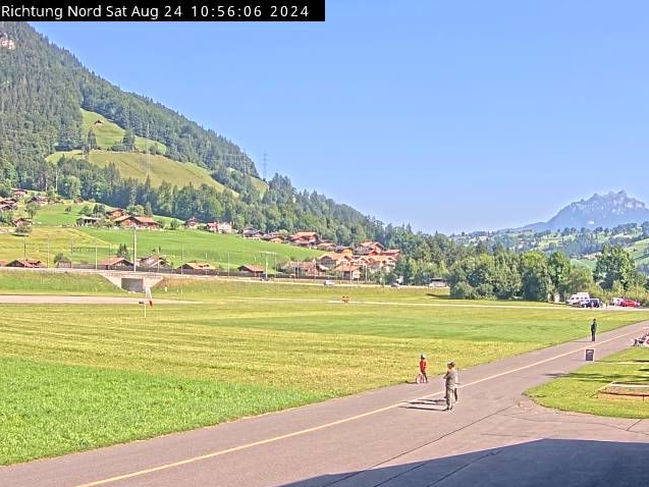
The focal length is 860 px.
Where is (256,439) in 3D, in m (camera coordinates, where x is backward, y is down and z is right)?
(-26.09, 5.93, -2.06)

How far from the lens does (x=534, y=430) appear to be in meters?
28.6

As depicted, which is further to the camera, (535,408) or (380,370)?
(380,370)

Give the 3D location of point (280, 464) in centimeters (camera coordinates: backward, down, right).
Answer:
(-2252, 576, -114)

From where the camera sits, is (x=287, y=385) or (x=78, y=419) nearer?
(x=78, y=419)

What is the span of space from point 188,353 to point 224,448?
30.0 meters

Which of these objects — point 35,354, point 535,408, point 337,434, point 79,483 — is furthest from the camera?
point 35,354

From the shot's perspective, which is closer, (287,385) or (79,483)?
(79,483)

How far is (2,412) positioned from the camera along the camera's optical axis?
3030 cm

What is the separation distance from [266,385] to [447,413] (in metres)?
10.2

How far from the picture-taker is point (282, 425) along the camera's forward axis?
2877 centimetres

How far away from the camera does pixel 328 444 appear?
25.4 metres

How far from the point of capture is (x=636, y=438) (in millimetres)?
27010

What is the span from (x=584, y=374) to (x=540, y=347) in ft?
63.5

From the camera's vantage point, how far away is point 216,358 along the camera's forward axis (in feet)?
169

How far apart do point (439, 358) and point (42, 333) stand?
29.7m

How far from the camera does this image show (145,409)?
3125 centimetres

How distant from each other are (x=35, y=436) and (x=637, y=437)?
1859 cm

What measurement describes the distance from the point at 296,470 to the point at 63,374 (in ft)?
73.3

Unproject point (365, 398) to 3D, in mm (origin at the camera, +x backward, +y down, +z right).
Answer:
(-35936, 6474, 1698)

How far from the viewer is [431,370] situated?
48.0m

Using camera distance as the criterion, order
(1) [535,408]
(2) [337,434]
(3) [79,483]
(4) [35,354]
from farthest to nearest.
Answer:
(4) [35,354] → (1) [535,408] → (2) [337,434] → (3) [79,483]

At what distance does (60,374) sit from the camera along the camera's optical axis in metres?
40.8
